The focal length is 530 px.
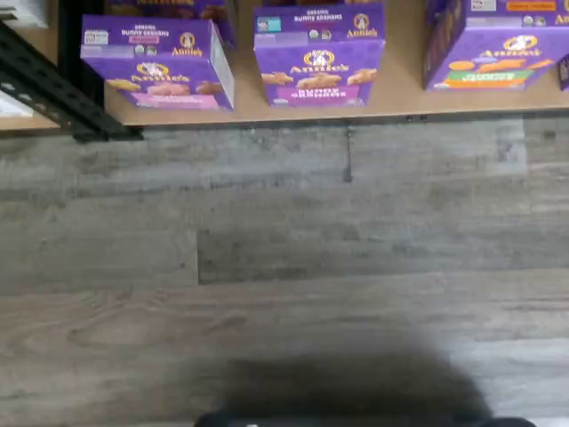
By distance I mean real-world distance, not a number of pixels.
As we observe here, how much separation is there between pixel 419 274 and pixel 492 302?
111 mm

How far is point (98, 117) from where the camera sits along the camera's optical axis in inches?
28.79

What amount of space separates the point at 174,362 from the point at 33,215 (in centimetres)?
31.6

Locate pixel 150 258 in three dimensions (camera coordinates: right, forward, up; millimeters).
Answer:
(-216, 819, -54)

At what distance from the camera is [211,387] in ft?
2.595

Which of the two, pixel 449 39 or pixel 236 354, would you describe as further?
pixel 236 354

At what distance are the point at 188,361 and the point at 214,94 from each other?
390 mm

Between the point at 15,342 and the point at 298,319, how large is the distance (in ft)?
1.401

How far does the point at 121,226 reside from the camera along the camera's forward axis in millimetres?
827

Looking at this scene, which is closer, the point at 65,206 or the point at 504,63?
the point at 504,63

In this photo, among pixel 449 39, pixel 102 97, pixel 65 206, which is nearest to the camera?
pixel 449 39

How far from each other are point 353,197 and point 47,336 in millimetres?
506

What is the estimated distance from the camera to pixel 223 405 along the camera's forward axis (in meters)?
0.787

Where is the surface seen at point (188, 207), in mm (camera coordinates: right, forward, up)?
(-159, 825, 24)

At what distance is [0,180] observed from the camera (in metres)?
0.843

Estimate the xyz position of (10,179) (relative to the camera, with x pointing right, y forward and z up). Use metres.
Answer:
(-0.440, 0.843, 0.068)

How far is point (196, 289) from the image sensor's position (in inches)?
31.89

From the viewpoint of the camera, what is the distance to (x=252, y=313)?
801 millimetres

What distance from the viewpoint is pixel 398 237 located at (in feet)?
2.640

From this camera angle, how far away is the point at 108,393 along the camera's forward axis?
2.614 ft

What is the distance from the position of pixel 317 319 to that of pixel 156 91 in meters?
0.391

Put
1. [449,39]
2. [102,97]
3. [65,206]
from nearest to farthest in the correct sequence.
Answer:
[449,39] → [102,97] → [65,206]
